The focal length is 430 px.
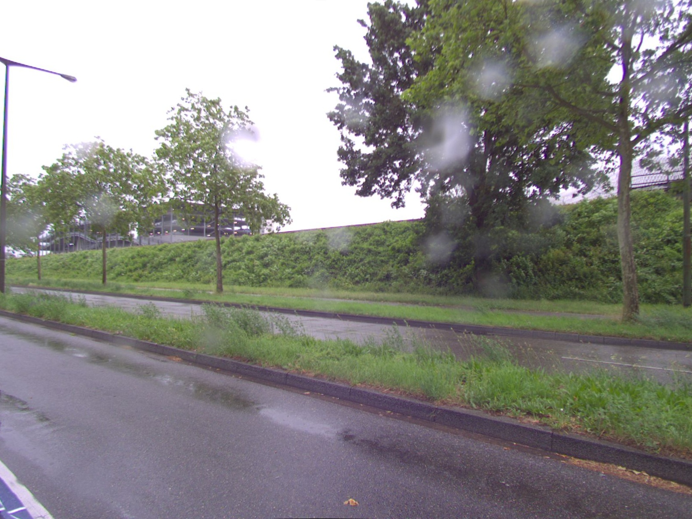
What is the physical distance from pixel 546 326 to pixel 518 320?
2.40 meters

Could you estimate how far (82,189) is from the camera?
3126cm

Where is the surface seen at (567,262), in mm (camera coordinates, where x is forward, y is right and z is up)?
(24258, 12058, -149)

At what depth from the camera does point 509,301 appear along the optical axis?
22.9m

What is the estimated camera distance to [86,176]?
2876cm

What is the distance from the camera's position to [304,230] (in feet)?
148

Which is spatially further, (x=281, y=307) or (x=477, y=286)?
(x=477, y=286)

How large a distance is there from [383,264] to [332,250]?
19.7ft

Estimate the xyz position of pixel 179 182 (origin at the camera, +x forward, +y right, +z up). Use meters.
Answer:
(22.69, -8.96, 4.00)

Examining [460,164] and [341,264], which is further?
[341,264]

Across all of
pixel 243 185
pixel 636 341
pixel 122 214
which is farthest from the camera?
pixel 122 214

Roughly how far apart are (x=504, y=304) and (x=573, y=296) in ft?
16.0

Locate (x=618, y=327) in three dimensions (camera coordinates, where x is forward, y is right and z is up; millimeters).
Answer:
(10729, 6536, -1583)

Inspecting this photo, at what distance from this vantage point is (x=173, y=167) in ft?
76.7

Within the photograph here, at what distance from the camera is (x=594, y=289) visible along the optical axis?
21748mm

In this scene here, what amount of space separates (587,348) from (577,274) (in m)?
14.3

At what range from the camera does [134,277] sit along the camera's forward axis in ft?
166

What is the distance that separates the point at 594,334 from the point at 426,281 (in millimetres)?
17784

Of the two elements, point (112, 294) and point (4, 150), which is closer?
point (4, 150)

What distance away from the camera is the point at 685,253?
21550 mm

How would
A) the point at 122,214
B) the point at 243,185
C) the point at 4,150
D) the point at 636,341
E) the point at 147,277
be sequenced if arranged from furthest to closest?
1. the point at 147,277
2. the point at 122,214
3. the point at 243,185
4. the point at 4,150
5. the point at 636,341

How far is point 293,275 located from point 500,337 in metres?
26.7

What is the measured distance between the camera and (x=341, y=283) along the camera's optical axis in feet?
104
